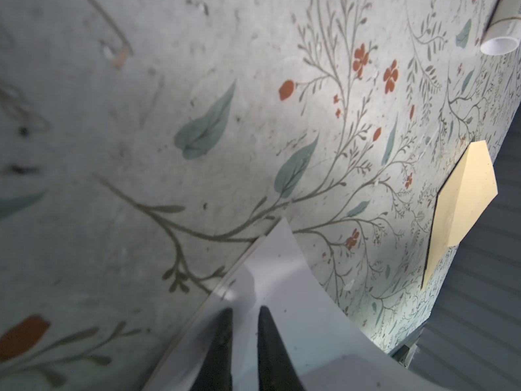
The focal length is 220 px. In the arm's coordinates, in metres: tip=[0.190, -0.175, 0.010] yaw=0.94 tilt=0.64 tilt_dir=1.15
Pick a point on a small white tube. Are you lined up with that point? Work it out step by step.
Small white tube: at (495, 42)
Going straight down, the gripper lands at: (235, 313)
Offset right in the picture ≈ 0.285 m
Offset up in the picture ≈ 0.136 m
Picture right, in the arm's axes = (cos(yaw), sin(yaw)) = (cos(0.94), sin(0.94)) = (0.590, 0.808)
Picture up, in the arm's axes = (-sin(yaw), cos(yaw)) = (-0.808, 0.590)
Move = offset right × picture right + offset up × picture up = 0.285 × (0.590, 0.808) + 0.136 × (-0.808, 0.590) = (0.058, 0.311) m
Goal = tip + move = (0.190, -0.175) + (0.058, 0.311) = (0.248, 0.136) m
Distance to move = √(0.058² + 0.311²) = 0.316 m
Lined up (within 0.02 m)? 0.316 ≥ 0.02, so no
